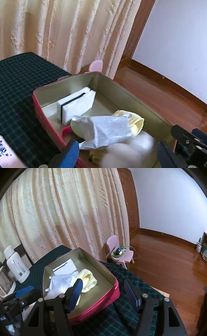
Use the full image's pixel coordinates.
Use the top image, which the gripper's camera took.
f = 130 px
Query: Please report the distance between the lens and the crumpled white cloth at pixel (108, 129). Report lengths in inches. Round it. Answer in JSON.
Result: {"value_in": 7}
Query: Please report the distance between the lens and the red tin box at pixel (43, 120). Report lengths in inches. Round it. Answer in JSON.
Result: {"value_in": 7}
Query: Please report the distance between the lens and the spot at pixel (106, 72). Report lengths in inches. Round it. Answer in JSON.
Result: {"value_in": 57}
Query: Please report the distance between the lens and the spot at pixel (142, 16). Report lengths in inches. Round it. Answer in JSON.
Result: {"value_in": 74}
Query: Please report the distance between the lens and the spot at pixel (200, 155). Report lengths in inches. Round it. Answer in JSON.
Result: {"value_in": 3}
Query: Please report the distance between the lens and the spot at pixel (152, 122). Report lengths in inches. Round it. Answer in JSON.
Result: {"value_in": 10}
